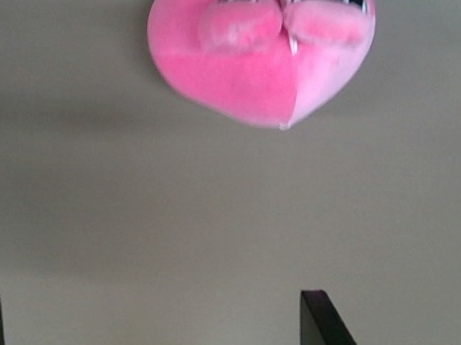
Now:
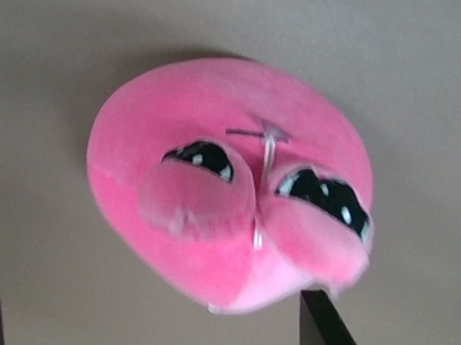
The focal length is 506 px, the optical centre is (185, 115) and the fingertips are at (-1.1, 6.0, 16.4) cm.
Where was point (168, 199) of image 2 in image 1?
[221, 22]
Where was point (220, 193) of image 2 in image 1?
[254, 8]
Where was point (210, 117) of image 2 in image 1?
out of view
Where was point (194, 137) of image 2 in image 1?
out of view
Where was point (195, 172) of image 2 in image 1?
[233, 4]
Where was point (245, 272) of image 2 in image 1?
[294, 76]
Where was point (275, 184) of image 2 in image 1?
out of view
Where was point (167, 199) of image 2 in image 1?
[220, 23]
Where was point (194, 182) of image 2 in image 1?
[235, 8]
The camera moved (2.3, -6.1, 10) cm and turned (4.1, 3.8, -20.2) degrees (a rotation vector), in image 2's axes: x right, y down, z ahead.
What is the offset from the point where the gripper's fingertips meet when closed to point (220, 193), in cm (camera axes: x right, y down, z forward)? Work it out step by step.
Match in image 1: (254, 8)
Lens distortion: small
Without the rotation = (254, 8) rotated by (-4.1, -3.8, 20.2) degrees = (246, 69)
Disparity in y = 69 - 193 = -124 px
Pixels from centre = 69 - 115 = -46 px
Depth = (focal length * move down - pixels from centre * move ahead) / disparity = (506 * (-6.1) - (-46) * 10) / (-124) = (-3086.6 - (-460)) / (-124) = -2626.6 / (-124) = 21.2 cm
Right of the camera = (x - centre x) * depth / focal length = (220 - 185) * 21.2 / 506 = 1.5 cm
Down from the camera = (y - centre y) * depth / focal length = (193 - 115) * 21.2 / 506 = 3.3 cm
From the fingertips = (right, down, depth) - fingertips = (1.5, 3.3, 21.2) - (-1.1, 6.0, 16.4) = (2.6, -2.7, 4.8) cm
Between the fingers? no
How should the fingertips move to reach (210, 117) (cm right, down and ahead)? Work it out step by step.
Match in image 1: out of view, so can't triangulate
Depth: about 26.3 cm
Right of the camera = (x - centre x) * depth / focal length = (210 - 185) * 26.3 / 506 = 1.3 cm
Down from the camera = (y - centre y) * depth / focal length = (117 - 115) * 26.3 / 506 = 0.1 cm
From the fingertips = (right, down, depth) - fingertips = (1.3, 0.1, 26.3) - (-1.1, 6.0, 16.4) = (2.4, -5.9, 9.9) cm
Between the fingers? no
